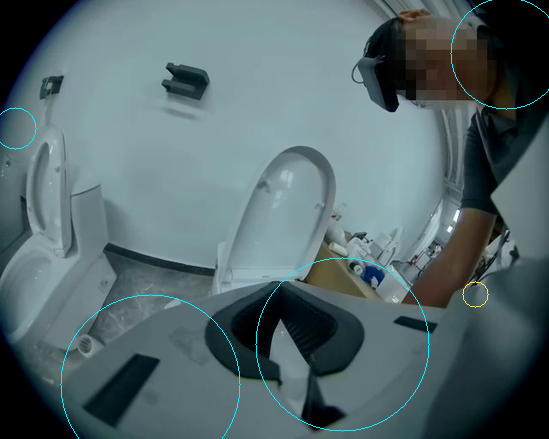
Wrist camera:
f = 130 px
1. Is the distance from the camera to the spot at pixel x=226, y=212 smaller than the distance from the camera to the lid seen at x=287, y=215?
no
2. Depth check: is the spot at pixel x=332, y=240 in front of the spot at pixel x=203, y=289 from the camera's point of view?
yes
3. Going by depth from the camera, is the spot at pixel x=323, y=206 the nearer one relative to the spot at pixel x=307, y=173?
no
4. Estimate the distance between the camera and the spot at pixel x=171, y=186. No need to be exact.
51 cm
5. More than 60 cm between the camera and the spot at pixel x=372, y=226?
yes
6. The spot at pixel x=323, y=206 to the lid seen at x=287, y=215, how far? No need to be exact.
17 cm
